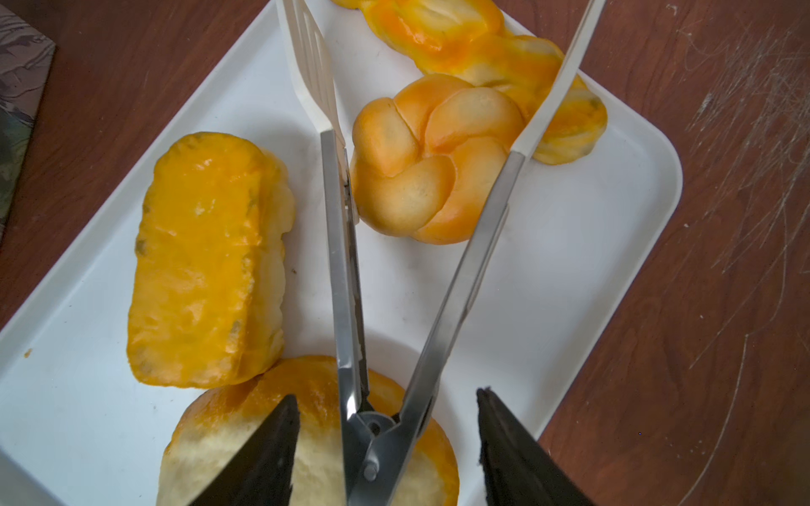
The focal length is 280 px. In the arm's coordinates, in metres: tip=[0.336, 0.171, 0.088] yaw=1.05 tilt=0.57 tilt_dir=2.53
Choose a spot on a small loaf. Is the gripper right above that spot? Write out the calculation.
Small loaf: pixel (206, 258)
Spot straight below the gripper: (385, 354)
Error right in the image ≈ -0.079 m
Error up in the image ≈ 0.048 m
Image right, in the arm's axes = (cos(yaw), sin(yaw)) = (cos(1.05), sin(1.05)) = (0.498, 0.867)
Image up, in the arm's axes = (-sin(yaw), cos(yaw)) = (-0.867, 0.498)
Move = error right × image right + error up × image up = -0.079 × (0.498, 0.867) + 0.048 × (-0.867, 0.498) = (-0.081, -0.045) m
Goal = tip + move = (0.336, 0.171) + (-0.081, -0.045) = (0.255, 0.126) m
Distance to move = √((-0.081)² + (-0.045)²) = 0.093 m
Lined up (within 0.02 m)? 0.093 ≥ 0.02, so no
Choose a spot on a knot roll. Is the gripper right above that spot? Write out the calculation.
Knot roll: pixel (431, 161)
Spot straight below the gripper: (385, 354)
Error right in the image ≈ 0.021 m
Error up in the image ≈ 0.095 m
Image right, in the arm's axes = (cos(yaw), sin(yaw)) = (cos(1.05), sin(1.05)) = (0.498, 0.867)
Image up, in the arm's axes = (-sin(yaw), cos(yaw)) = (-0.867, 0.498)
Move = error right × image right + error up × image up = 0.021 × (0.498, 0.867) + 0.095 × (-0.867, 0.498) = (-0.072, 0.066) m
Goal = tip + move = (0.336, 0.171) + (-0.072, 0.066) = (0.264, 0.237) m
Distance to move = √((-0.072)² + 0.066²) = 0.098 m
Lined up (within 0.02 m)? 0.098 ≥ 0.02, so no
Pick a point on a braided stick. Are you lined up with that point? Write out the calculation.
Braided stick: pixel (481, 48)
Spot straight below the gripper: (385, 354)
Error right in the image ≈ 0.050 m
Error up in the image ≈ 0.156 m
Image right, in the arm's axes = (cos(yaw), sin(yaw)) = (cos(1.05), sin(1.05)) = (0.498, 0.867)
Image up, in the arm's axes = (-sin(yaw), cos(yaw)) = (-0.867, 0.498)
Move = error right × image right + error up × image up = 0.050 × (0.498, 0.867) + 0.156 × (-0.867, 0.498) = (-0.110, 0.121) m
Goal = tip + move = (0.336, 0.171) + (-0.110, 0.121) = (0.226, 0.292) m
Distance to move = √((-0.110)² + 0.121²) = 0.164 m
Lined up (within 0.02 m)? 0.164 ≥ 0.02, so no
